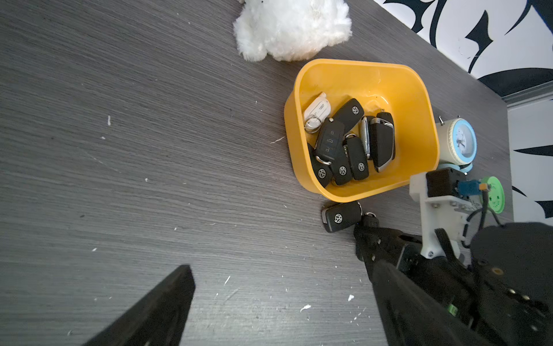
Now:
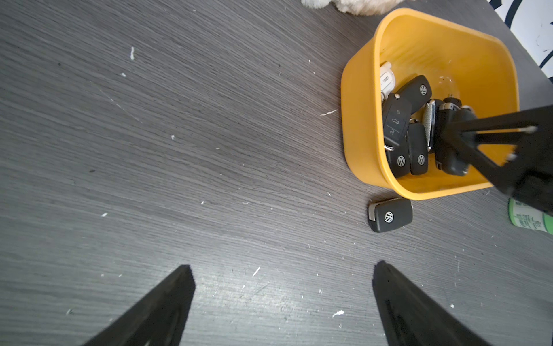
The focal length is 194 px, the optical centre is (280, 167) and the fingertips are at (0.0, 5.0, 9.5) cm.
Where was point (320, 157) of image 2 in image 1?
[274, 177]
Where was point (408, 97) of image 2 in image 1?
[341, 118]
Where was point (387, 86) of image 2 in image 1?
[324, 112]
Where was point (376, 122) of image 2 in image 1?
[303, 150]
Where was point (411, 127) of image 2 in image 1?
[349, 141]
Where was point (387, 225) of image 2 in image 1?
[337, 225]
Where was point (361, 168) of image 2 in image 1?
[306, 183]
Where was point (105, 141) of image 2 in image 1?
[92, 191]
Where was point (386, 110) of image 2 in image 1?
[322, 132]
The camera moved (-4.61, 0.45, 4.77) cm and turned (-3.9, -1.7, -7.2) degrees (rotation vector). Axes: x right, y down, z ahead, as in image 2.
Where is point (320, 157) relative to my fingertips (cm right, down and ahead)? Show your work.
Same point in image 1: (274, 177)
Lens distortion: small
Corrected for the turn = (274, 177) rotated by (3.9, 1.7, 7.2) degrees = (279, 163)
Disparity in x = 279 - 320 = -41 px
Pixels from centre = 279 - 280 = -1 px
Depth = (focal length * move right - pixels from centre * move ahead) / disparity = (194 * (-4.61) - (-1) * 4.77) / (-41) = (-894.34 - (-4.77)) / (-41) = -889.57 / (-41) = 21.7 cm
Right of the camera = (x - centre x) * depth / focal length = (320 - 280) * 21.7 / 194 = 4.5 cm
Down from the camera = (y - centre y) * depth / focal length = (157 - 167) * 21.7 / 194 = -1.1 cm
Offset = (right, down, depth) - fingertips = (4.5, -1.1, 21.7) - (0.0, 5.0, 9.5) = (4.5, -6.1, 12.2) cm
Between the fingers? no
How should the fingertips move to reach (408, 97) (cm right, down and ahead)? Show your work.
Same point in image 1: (341, 118)
Lens distortion: small
Corrected for the turn = (341, 118) rotated by (3.9, 1.7, 7.2) degrees = (355, 112)
Disparity in x = 355 - 408 = -53 px
Pixels from centre = 355 - 280 = 75 px
Depth = (focal length * move right - pixels from centre * move ahead) / disparity = (194 * (-4.61) - 75 * 4.77) / (-53) = (-894.34 - 357.75) / (-53) = -1252.09 / (-53) = 23.6 cm
Right of the camera ~ 15.6 cm
Down from the camera ~ -8.0 cm
Offset = (right, down, depth) - fingertips = (15.6, -8.0, 23.6) - (0.0, 5.0, 9.5) = (15.6, -13.0, 14.1) cm
Between the fingers? no
